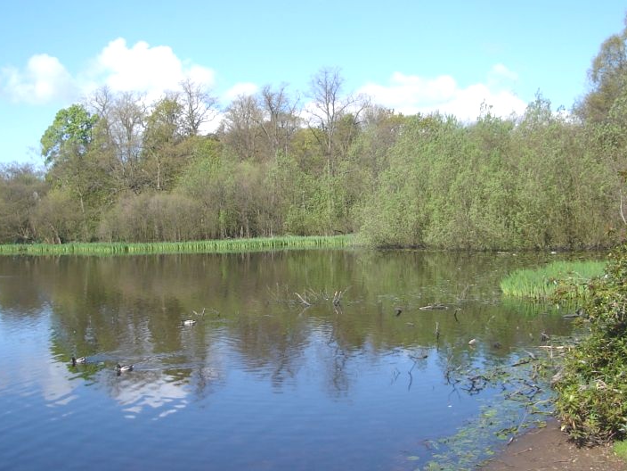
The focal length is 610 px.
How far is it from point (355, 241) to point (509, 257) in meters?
15.5

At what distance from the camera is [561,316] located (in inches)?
715

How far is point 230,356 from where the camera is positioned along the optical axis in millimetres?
15146

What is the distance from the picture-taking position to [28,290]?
29.8 metres

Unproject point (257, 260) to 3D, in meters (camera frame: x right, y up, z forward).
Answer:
(-3.90, -1.71, 42.55)

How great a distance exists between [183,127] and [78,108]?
11906 mm

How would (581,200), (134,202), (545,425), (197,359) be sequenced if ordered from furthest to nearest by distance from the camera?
1. (134,202)
2. (581,200)
3. (197,359)
4. (545,425)

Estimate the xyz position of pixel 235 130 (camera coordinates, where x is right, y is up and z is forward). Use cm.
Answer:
(-920, 1234, 7170)

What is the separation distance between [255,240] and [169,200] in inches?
354

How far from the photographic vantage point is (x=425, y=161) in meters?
44.5

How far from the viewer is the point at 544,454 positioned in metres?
8.17

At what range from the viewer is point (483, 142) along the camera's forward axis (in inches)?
1683

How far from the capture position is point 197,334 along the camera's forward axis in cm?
1772

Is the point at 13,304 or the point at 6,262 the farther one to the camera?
the point at 6,262

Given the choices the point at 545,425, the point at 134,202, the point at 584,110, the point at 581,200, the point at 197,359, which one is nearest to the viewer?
the point at 545,425

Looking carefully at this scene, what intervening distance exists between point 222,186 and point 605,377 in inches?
2077

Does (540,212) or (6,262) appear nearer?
(540,212)

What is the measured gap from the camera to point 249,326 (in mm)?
18788

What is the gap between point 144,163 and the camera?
215ft

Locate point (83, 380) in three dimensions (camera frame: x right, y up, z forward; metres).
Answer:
(-5.16, -3.25, 13.59)

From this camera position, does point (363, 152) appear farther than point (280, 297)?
Yes

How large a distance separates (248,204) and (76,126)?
24878mm

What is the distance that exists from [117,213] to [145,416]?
49.1m
